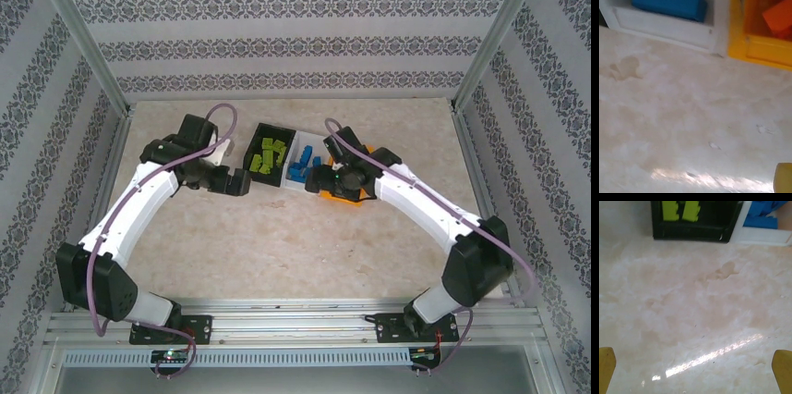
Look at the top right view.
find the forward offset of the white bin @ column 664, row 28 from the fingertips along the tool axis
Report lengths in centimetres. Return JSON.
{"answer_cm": 14.0}
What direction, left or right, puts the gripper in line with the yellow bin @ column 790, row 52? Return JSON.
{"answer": "right"}
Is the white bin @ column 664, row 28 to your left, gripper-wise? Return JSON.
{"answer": true}
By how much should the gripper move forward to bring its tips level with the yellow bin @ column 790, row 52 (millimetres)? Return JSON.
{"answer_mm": 98}
